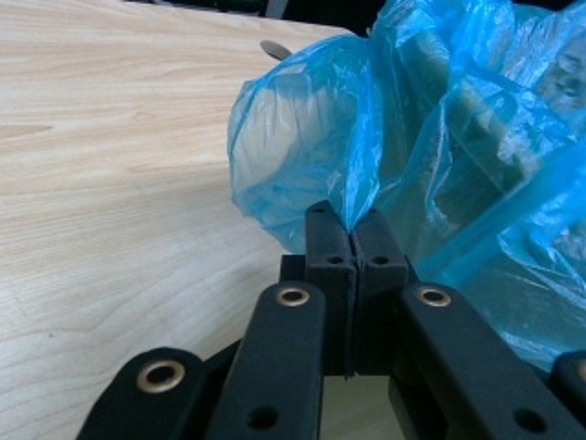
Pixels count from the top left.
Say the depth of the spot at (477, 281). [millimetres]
The depth is 120 millimetres.
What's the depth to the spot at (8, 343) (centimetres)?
Roughly 19.9 centimetres.
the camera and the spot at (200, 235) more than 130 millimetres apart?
yes
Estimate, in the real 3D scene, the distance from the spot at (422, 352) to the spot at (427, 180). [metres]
Best guess: 0.080 metres.
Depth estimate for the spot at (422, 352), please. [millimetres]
I'd say 64 millimetres.
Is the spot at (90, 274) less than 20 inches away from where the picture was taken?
yes
